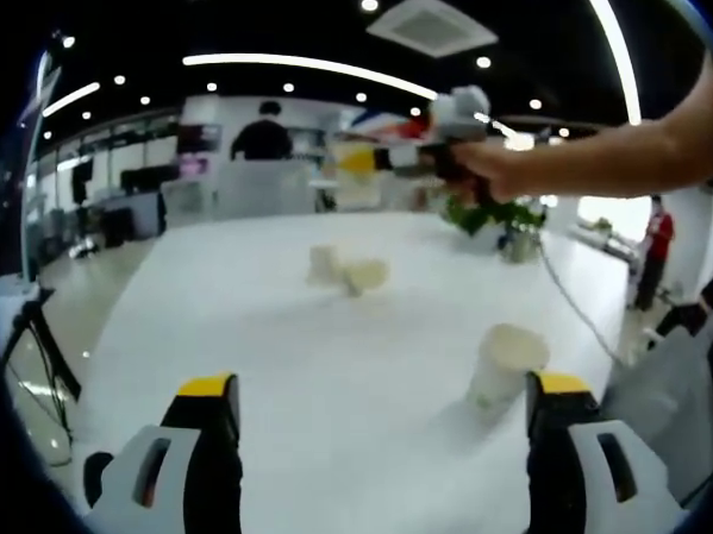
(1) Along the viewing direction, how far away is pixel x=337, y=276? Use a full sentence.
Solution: From the viewpoint of this photo, pixel x=337, y=276 is 499 millimeters away.
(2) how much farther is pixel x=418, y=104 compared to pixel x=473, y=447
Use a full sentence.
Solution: Subtracting the depth of pixel x=473, y=447 from that of pixel x=418, y=104 gives 5127 millimeters.
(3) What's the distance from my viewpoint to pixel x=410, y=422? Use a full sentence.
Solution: In this image, the depth of pixel x=410, y=422 is roughly 223 millimeters.
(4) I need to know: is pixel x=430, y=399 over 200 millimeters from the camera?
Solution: yes
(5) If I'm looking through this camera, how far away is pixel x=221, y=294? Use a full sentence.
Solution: Pixel x=221, y=294 is at a depth of 436 millimeters.
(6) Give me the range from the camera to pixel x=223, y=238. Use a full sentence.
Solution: The depth of pixel x=223, y=238 is 761 millimeters.
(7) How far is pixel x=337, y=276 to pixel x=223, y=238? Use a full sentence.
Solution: Pixel x=337, y=276 and pixel x=223, y=238 sit about 498 millimeters from each other.
